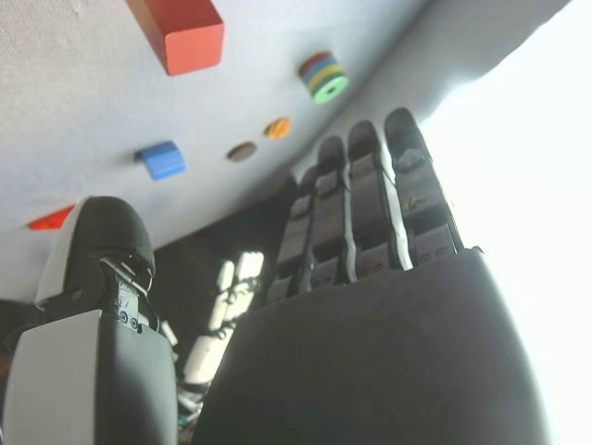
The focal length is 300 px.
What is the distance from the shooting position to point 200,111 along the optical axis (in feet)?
0.973

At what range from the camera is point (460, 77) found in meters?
0.348

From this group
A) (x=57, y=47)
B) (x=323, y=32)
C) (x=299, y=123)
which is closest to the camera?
(x=57, y=47)

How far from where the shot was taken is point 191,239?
2.423 feet

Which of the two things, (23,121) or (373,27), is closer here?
(23,121)

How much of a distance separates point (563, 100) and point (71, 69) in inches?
15.78

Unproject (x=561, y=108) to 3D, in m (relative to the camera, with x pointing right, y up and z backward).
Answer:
(0.238, 0.126, -0.293)

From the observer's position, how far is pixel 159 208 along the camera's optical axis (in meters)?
0.473

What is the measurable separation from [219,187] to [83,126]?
303mm

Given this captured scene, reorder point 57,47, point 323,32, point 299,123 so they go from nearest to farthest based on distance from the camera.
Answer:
point 57,47
point 323,32
point 299,123

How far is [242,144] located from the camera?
420mm

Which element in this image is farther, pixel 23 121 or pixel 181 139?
pixel 181 139

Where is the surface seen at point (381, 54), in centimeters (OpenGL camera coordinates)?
(8.2, 23.5, -39.3)

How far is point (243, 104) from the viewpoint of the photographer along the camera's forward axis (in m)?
0.327

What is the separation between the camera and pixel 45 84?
179 mm

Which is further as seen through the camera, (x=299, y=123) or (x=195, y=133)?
(x=299, y=123)

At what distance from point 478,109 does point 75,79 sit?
1.241ft

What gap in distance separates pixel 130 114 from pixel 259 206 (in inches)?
21.93

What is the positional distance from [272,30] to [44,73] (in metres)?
0.160

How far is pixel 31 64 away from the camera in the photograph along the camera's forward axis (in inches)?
6.41

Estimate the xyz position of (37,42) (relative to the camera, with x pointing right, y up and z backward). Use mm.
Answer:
(-147, 102, -154)

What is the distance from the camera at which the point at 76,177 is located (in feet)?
0.932

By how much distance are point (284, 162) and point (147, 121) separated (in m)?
0.360
